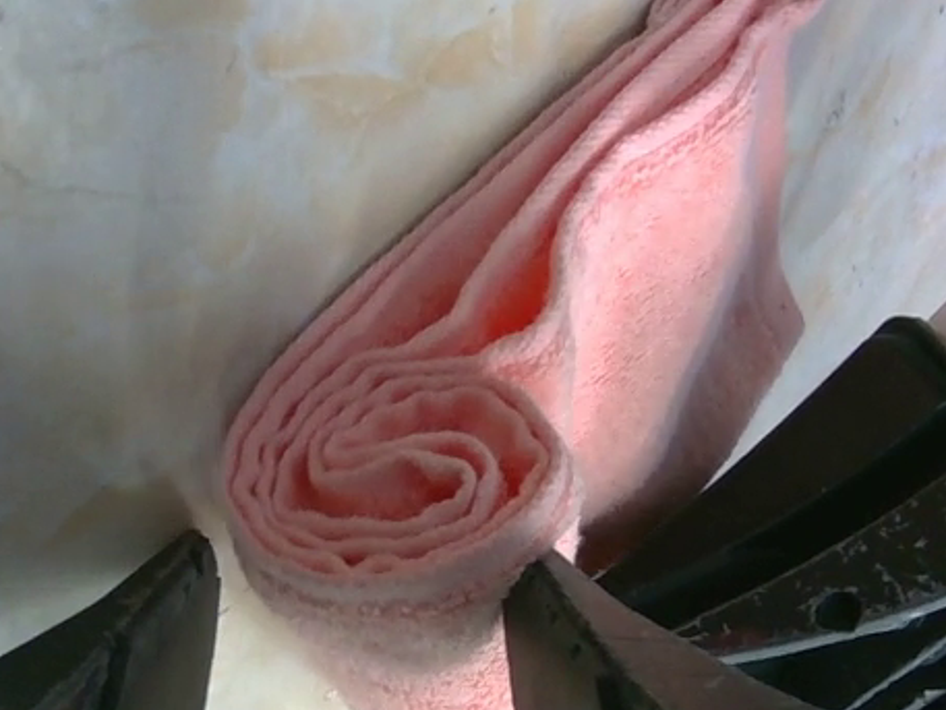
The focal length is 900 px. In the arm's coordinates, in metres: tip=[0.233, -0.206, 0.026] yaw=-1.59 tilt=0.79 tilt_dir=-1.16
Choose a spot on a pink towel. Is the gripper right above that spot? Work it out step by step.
Pink towel: pixel (508, 398)
Spot straight below the gripper: (356, 554)
Error right in the image ≈ 0.021 m
Error up in the image ≈ 0.027 m
Image right, in the arm's axes = (cos(yaw), sin(yaw)) = (cos(-1.59), sin(-1.59)) = (-0.019, -1.000)
Image up, in the arm's axes = (-sin(yaw), cos(yaw)) = (1.000, -0.019)
Move = error right · image right + error up · image up = 0.021 · (-0.019, -1.000) + 0.027 · (1.000, -0.019) = (0.027, -0.022) m
Target = tip + move = (0.233, -0.206) + (0.027, -0.022) = (0.260, -0.228) m
Length of the move = √(0.027² + (-0.022)²) = 0.035 m
Lined up (within 0.02 m)? 0.035 ≥ 0.02, so no
